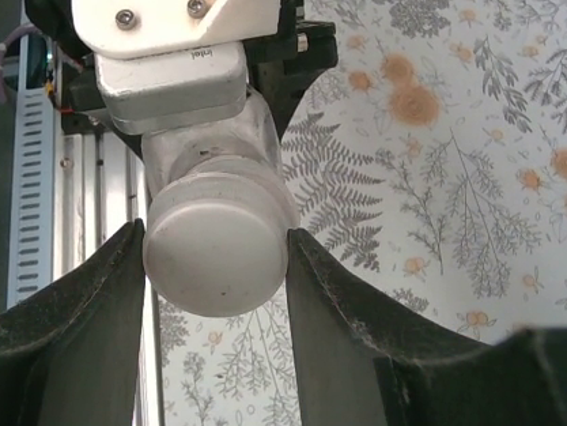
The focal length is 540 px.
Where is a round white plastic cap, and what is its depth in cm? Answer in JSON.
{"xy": [214, 245], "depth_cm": 13.8}
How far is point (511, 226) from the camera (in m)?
0.46
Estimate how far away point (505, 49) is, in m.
0.52
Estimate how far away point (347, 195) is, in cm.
47.9
